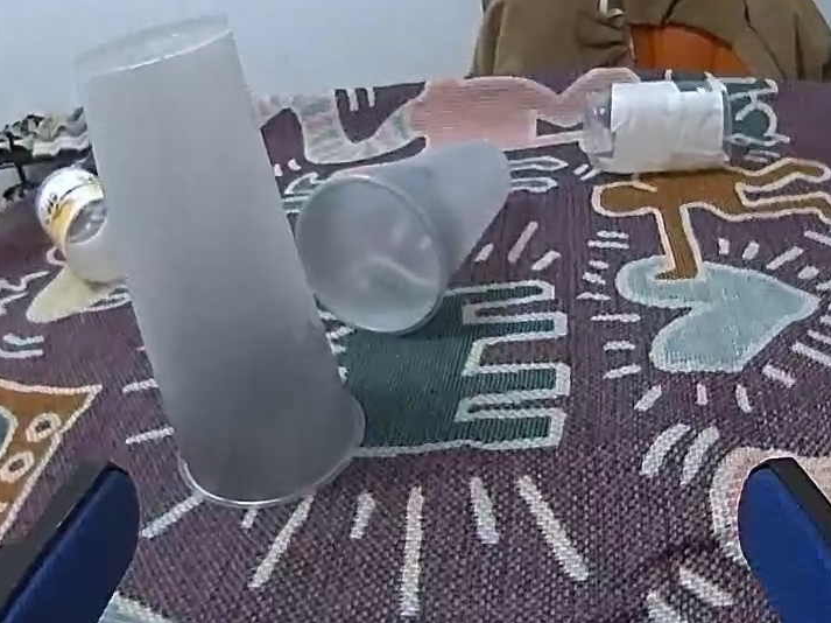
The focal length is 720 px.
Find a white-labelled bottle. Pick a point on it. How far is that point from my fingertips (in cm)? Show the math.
Where the fingertips would meet: pixel (441, 458), depth ≈ 12.9 cm
White-labelled bottle: pixel (659, 124), depth ≈ 47.6 cm
Forward = object depth - fingertip depth = 47.6 - 12.9 = 34.7 cm
Right of the fingertips ≈ 15.4 cm
Down from the fingertips ≈ -13.0 cm
Straight-line distance = sqrt(forward^2 + right^2 + down^2) = sqrt(34.7^2 + 15.4^2 + (-13.0)^2) = 40.1 cm
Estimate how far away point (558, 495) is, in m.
0.262
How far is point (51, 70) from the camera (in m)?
2.011
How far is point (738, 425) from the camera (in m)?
0.271
